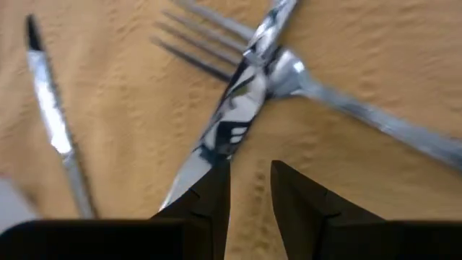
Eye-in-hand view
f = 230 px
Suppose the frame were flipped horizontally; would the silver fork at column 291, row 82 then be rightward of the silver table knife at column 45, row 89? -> No.
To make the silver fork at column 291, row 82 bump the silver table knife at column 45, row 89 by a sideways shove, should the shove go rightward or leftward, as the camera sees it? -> Leftward.
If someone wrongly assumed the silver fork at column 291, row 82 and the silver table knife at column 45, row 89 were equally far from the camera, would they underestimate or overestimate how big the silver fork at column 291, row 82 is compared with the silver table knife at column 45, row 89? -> Overestimate.
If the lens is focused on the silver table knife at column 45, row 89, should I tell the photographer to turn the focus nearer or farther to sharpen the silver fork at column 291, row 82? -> Nearer.
